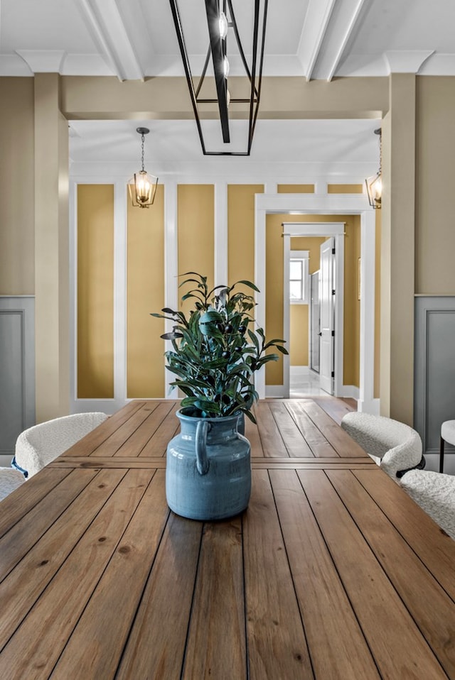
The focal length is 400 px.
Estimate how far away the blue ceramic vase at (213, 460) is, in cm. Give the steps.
Opposite edges: (209, 417), (209, 521)
Real span ≈ 22.0 cm
Span in the image = 521 − 417 = 104 px
Depth = focal length × real span ÷ span in the image = 400 × 22.0 ÷ 104 = 84.6 cm
